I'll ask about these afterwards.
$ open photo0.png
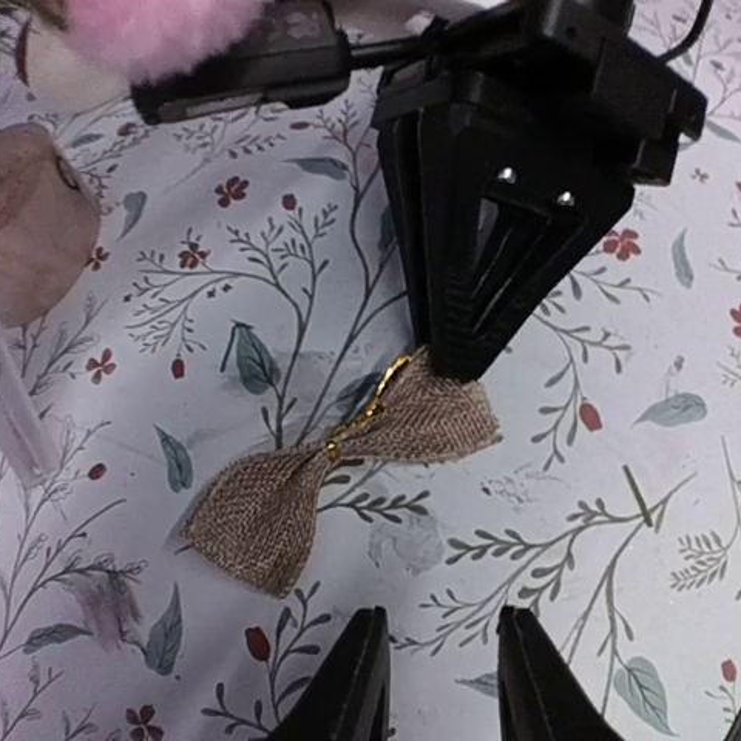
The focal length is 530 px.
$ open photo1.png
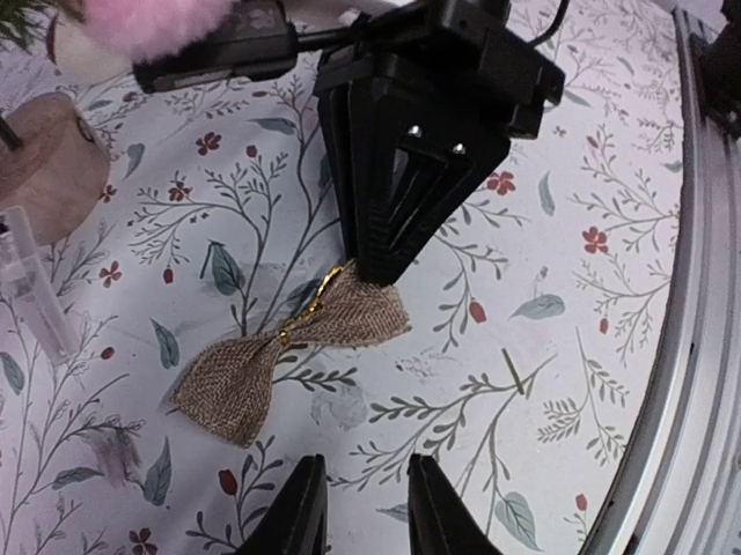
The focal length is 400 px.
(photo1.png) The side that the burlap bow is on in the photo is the left.
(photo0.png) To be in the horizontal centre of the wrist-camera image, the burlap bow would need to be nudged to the right.
